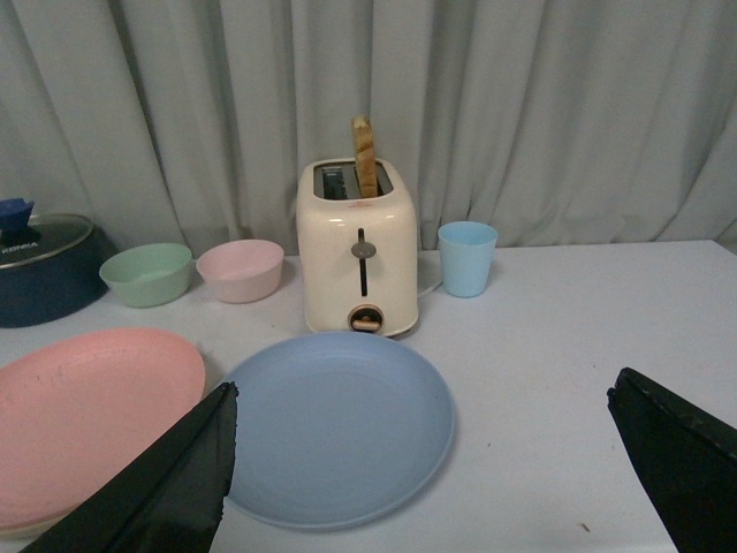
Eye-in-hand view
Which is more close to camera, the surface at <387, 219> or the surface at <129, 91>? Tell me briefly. Closer: the surface at <387, 219>
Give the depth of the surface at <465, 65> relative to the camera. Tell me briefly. The surface at <465, 65> sits about 57.2 cm away.
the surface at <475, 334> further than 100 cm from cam no
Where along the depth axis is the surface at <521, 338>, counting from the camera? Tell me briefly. About 53.9 cm.
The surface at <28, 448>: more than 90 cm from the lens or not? no
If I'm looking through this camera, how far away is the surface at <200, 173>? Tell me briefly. Somewhere near 63.7 cm.
